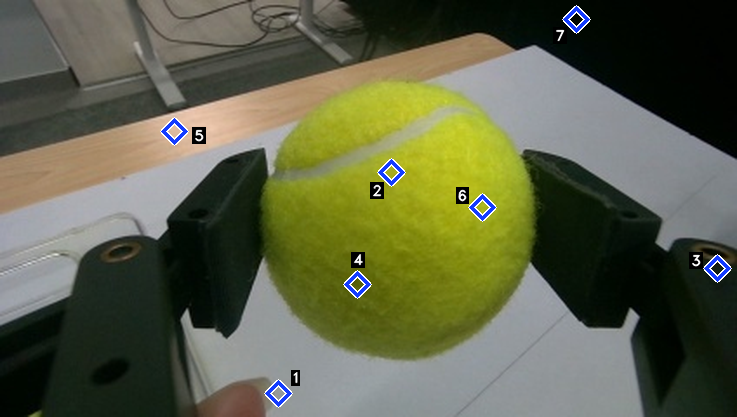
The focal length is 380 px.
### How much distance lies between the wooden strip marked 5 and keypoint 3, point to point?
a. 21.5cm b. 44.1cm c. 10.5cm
b. 44.1cm

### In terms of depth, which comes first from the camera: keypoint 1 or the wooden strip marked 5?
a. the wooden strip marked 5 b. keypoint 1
b. keypoint 1

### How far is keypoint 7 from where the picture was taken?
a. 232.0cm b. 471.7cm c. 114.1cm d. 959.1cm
c. 114.1cm

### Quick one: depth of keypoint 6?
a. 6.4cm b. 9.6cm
a. 6.4cm

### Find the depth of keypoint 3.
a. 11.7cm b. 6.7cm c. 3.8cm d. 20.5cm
b. 6.7cm

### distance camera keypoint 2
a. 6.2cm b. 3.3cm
a. 6.2cm

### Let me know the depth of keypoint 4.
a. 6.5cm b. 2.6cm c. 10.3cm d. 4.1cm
a. 6.5cm

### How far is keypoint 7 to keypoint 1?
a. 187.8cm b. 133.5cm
b. 133.5cm

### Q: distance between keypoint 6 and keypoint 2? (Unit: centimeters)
1.7cm

